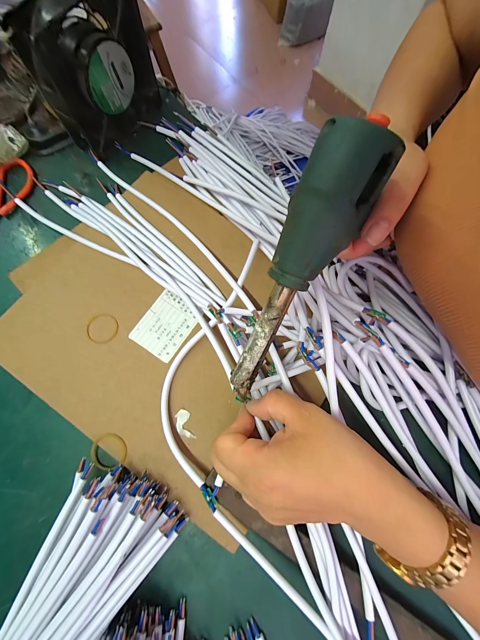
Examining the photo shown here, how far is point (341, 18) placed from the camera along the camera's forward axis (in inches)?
41.00

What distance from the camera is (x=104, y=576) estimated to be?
18.0 cm

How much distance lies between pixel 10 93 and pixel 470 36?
0.50m

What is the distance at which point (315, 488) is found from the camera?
0.515 feet

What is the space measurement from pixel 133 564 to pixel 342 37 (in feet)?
5.52

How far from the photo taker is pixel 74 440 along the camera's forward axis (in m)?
0.24

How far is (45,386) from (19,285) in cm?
11.8

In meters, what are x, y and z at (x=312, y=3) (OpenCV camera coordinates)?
(0.376, -1.633, 1.389)

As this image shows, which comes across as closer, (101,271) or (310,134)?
(101,271)

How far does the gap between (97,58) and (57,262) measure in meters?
0.20

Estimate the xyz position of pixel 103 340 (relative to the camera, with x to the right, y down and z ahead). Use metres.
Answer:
(-0.136, 0.021, 0.263)

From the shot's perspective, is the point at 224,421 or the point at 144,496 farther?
the point at 224,421

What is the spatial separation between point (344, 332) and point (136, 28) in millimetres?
372

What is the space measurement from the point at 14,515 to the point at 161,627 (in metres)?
0.15

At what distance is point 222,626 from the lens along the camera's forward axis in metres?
0.21

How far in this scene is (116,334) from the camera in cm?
26.6

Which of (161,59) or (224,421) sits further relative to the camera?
(161,59)

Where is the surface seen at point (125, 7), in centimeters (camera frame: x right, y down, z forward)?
(-11.0, -30.0, 25.9)

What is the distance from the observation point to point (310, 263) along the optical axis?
5.87 inches

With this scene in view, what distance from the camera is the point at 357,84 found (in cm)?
123.6

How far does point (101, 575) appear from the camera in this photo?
0.18 meters

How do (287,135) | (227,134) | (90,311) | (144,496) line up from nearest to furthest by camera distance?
1. (144,496)
2. (90,311)
3. (227,134)
4. (287,135)

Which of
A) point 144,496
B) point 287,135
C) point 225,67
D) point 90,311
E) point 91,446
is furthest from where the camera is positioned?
point 225,67
